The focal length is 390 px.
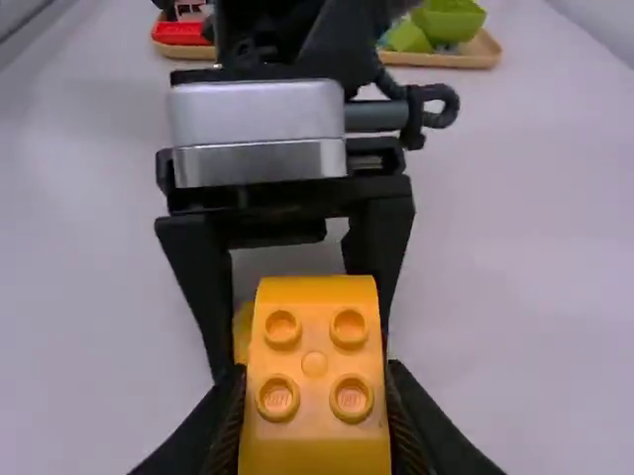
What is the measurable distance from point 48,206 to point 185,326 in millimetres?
134

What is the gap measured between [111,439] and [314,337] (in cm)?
12.2

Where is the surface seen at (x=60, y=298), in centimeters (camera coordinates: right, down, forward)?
(-13.5, 3.0, 20.3)

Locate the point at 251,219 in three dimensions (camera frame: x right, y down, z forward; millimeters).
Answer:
(-29, -10, 167)

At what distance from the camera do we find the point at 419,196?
0.274m

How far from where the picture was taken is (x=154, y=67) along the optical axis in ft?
1.240

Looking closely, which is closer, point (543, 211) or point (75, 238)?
point (75, 238)

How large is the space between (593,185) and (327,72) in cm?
28.7

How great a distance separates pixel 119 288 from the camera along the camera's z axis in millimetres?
209

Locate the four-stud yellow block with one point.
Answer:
[314,321]

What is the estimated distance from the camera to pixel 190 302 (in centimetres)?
14.6

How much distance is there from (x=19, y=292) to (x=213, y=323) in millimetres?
131

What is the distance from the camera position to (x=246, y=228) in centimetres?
18.4

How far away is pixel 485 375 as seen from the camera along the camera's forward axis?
7.40 inches

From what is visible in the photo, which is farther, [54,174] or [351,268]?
[54,174]

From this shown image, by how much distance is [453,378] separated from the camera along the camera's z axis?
18.6cm

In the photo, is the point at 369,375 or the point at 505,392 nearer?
the point at 369,375

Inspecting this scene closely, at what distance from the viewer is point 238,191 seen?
0.150 metres
